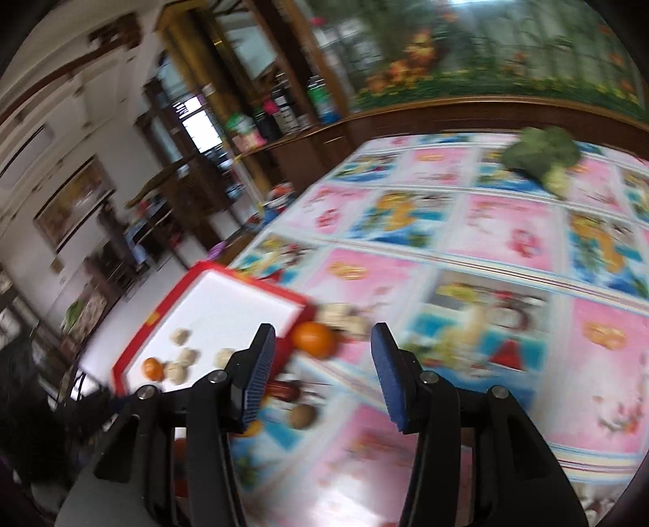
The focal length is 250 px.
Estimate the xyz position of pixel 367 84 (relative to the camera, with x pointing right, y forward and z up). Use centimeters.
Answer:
(25.1, 108.7, 100.2)

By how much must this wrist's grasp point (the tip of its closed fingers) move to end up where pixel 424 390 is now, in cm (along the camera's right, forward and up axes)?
(3.2, -6.1, -0.3)

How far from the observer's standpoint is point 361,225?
1.137ft

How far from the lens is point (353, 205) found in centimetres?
39.5

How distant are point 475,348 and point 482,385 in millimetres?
33

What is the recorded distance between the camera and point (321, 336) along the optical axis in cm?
20.3

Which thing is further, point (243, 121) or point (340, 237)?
point (243, 121)

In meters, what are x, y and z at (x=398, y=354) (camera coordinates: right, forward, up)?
(0.029, 0.089, -0.033)

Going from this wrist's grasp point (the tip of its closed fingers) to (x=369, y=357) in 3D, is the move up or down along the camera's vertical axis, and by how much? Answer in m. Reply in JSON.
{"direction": "down", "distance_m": 0.040}

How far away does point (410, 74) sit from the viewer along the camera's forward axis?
35.41 inches

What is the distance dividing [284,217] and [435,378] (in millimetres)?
411

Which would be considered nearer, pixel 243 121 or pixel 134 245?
pixel 243 121

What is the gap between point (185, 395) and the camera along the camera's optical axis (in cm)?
6.8

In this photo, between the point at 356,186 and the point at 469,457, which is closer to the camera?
the point at 469,457

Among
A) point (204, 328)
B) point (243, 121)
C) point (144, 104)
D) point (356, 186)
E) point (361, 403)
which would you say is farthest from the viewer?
point (144, 104)

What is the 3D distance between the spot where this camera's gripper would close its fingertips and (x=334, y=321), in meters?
0.091

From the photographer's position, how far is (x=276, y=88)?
1478 millimetres

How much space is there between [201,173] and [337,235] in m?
3.498

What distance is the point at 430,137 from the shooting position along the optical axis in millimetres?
449

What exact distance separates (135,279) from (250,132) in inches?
112.84

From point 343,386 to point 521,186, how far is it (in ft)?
1.145

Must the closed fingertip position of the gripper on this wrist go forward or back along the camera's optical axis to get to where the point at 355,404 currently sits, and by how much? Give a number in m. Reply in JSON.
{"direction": "forward", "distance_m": 0.043}

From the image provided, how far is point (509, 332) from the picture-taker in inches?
6.04

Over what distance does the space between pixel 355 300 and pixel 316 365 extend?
0.076 metres

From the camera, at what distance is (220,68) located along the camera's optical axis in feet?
4.908

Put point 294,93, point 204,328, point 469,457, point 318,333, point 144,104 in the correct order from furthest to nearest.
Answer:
point 144,104 > point 294,93 > point 204,328 > point 318,333 > point 469,457

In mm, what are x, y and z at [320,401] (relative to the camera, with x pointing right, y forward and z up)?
(-1, 186, -111)
